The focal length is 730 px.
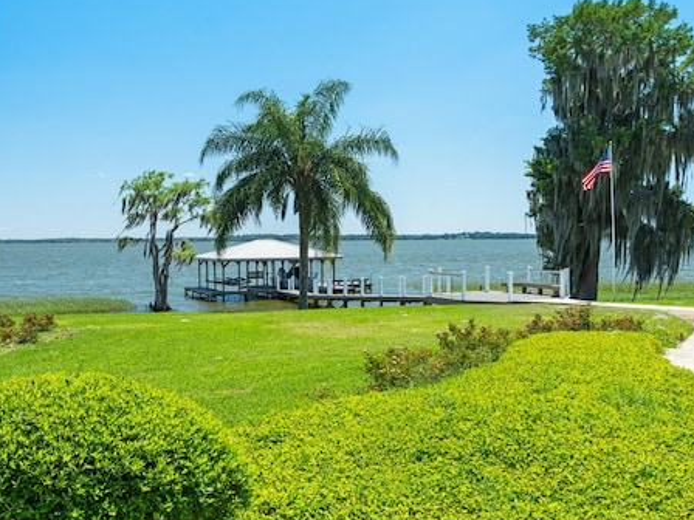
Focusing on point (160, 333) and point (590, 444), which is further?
point (160, 333)

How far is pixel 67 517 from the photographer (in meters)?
2.99

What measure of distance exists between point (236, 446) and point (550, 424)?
2.55 m

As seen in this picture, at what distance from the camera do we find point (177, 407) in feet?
11.7

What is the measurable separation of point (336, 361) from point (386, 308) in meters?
9.33

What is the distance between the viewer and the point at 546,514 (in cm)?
387

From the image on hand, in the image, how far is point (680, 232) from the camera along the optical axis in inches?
991

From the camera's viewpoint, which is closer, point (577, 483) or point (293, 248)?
point (577, 483)

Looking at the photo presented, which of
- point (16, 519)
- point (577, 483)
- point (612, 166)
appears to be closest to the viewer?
point (16, 519)

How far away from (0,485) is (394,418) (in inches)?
122

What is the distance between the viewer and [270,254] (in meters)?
33.6

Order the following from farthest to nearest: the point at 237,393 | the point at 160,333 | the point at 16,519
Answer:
the point at 160,333 → the point at 237,393 → the point at 16,519

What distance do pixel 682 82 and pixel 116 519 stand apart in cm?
2561

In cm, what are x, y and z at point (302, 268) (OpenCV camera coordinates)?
(-147, 28, 2439)

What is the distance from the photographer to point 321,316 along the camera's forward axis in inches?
680

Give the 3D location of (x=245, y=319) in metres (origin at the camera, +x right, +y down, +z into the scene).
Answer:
(-2.35, 1.38, 16.92)

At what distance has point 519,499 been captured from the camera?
4111 millimetres

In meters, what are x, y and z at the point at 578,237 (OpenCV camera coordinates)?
(8.09, -0.79, 25.31)

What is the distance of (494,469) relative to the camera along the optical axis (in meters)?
4.51

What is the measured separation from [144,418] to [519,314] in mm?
14410

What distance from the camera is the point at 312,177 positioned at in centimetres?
2438

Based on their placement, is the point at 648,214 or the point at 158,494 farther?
the point at 648,214

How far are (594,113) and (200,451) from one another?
24.3 m
